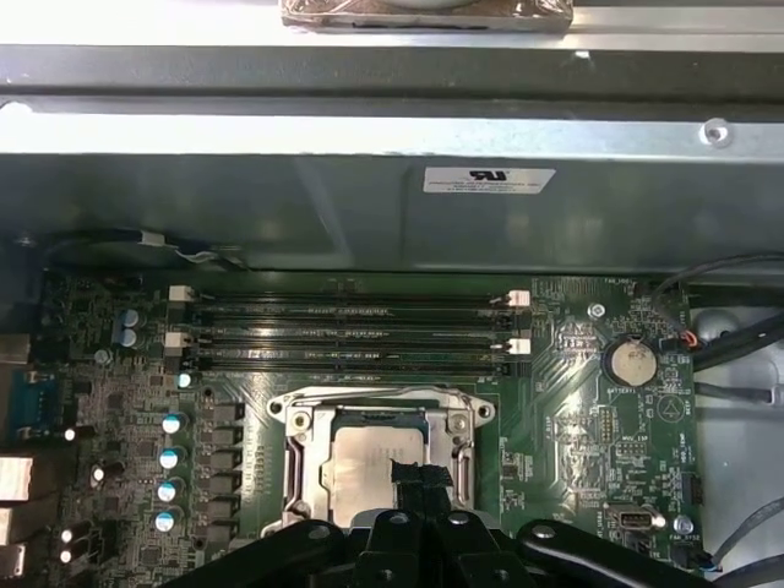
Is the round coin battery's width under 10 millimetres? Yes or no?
no
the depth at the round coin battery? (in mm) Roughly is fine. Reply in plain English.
Around 217 millimetres.
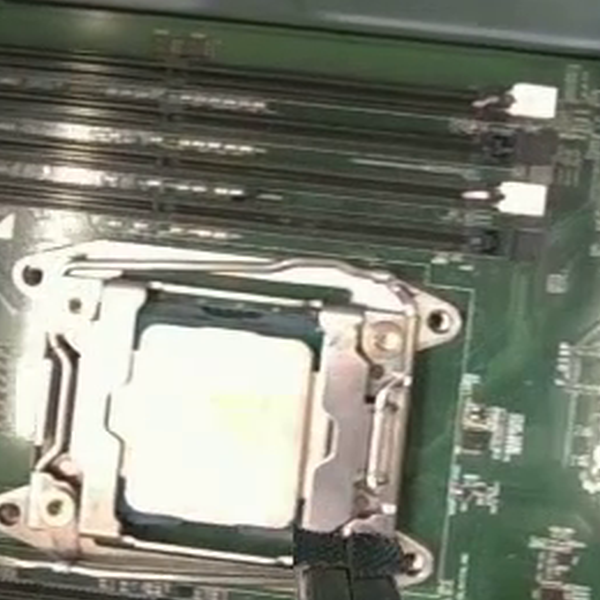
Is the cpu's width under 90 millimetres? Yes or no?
yes
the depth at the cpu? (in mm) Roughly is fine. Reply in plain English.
Around 205 millimetres.
